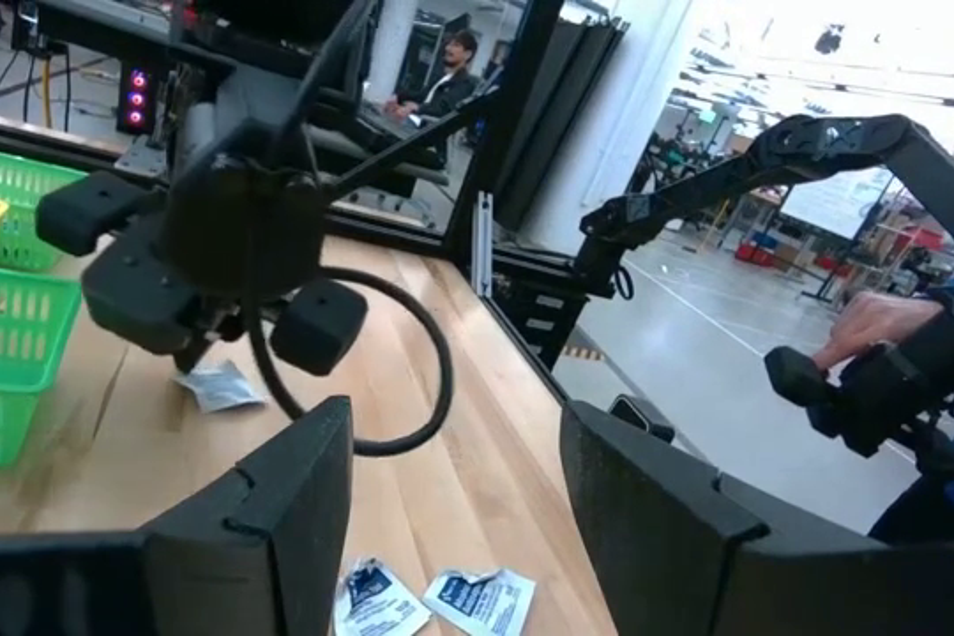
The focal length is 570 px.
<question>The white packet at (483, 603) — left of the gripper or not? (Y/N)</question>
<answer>N</answer>
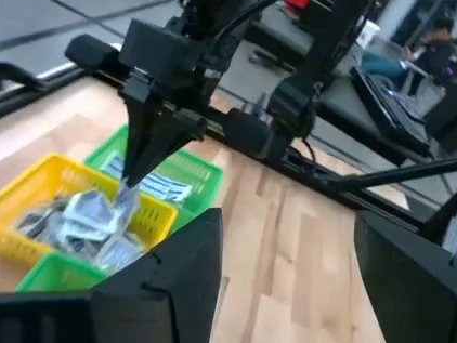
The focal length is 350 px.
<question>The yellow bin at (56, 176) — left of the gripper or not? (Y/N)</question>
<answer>Y</answer>
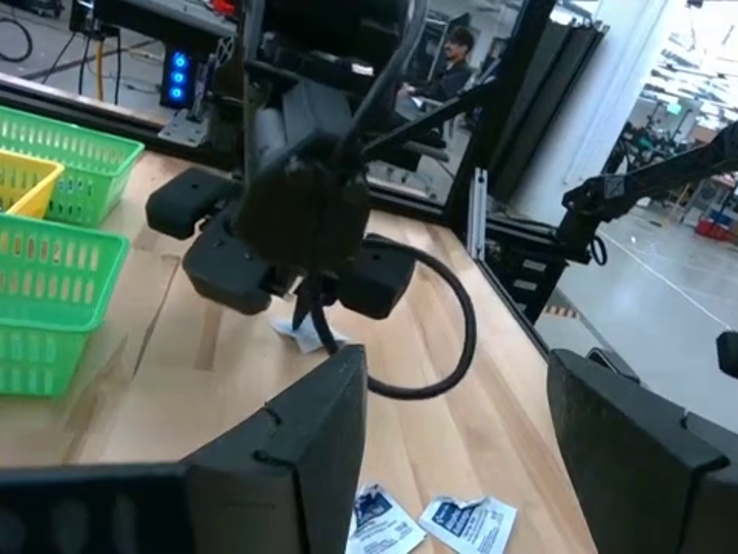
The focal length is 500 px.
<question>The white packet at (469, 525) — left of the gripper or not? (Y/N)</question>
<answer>N</answer>
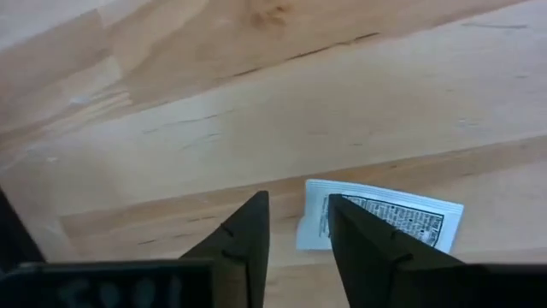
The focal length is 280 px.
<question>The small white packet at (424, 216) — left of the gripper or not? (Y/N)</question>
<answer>N</answer>
